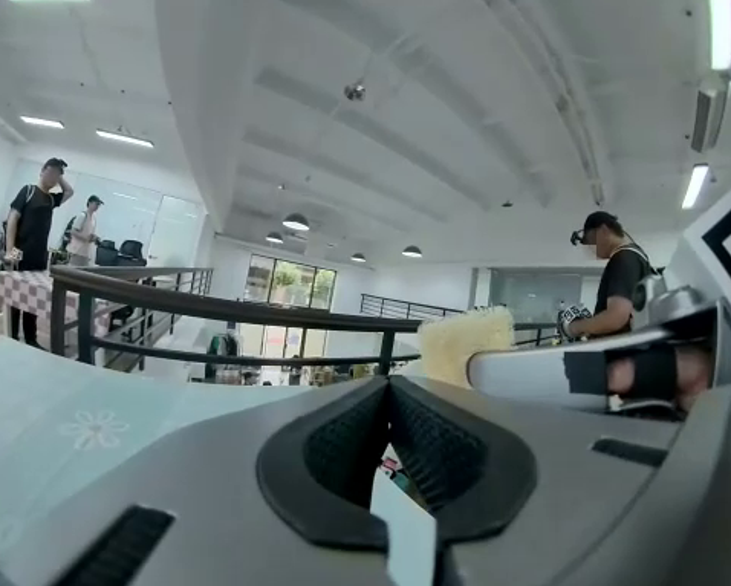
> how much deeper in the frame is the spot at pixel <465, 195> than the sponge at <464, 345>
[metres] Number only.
4.24
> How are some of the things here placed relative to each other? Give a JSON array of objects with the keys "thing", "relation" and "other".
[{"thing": "cap", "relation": "on", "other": "head of the person on the right"}, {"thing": "dome-shaped lamps", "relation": "under", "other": "ceiling"}, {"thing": "yellow sponge", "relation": "next to", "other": "white and grey gripper part"}]
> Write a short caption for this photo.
Gripper camera view of a bright indoor room
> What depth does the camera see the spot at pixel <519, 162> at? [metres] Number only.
2.95
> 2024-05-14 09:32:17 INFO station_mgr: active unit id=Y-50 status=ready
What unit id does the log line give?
The log line gives the unit id as Y-50.
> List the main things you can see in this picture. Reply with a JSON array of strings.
["gripper jaws", "yellow sponge", "dark railing", "people wearing caps", "hanging lamps", "ceiling lights", "windows", "pale green surface with a flower pattern", "checkered cloth"]
